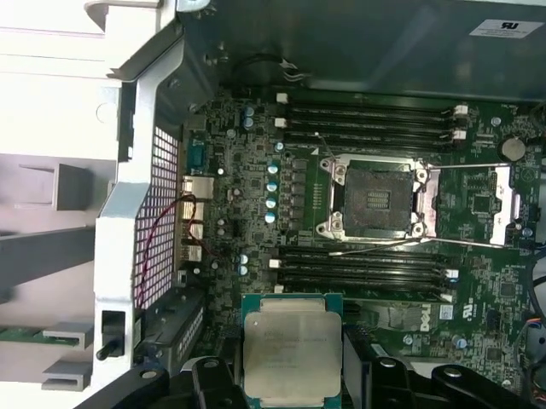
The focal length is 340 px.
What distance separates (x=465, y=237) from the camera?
0.295 meters

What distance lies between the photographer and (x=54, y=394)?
0.309 meters

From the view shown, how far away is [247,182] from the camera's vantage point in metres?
0.292

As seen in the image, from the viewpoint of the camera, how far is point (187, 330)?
8.76 inches

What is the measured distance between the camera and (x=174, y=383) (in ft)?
0.334

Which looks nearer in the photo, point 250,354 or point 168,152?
point 250,354

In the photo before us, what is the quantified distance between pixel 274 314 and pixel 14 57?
0.337 meters

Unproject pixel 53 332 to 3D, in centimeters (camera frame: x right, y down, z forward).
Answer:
(-18.5, 10.5, 28.1)

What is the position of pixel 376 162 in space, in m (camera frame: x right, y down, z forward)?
(0.089, -0.040, 0.290)

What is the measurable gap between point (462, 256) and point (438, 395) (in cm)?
22.8

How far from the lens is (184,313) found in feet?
0.765

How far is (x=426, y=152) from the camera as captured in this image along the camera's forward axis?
0.292m

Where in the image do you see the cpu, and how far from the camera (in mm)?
(292, 353), 143 mm

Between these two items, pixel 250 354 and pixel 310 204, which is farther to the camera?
pixel 310 204

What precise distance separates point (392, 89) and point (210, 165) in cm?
16.7

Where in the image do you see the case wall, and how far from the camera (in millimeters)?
(129,214), 141 millimeters

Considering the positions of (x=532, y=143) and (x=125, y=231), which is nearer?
(x=125, y=231)

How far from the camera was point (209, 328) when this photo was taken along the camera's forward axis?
29.2cm

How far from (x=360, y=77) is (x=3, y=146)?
320 millimetres

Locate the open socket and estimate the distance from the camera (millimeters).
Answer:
(375,200), 291 millimeters
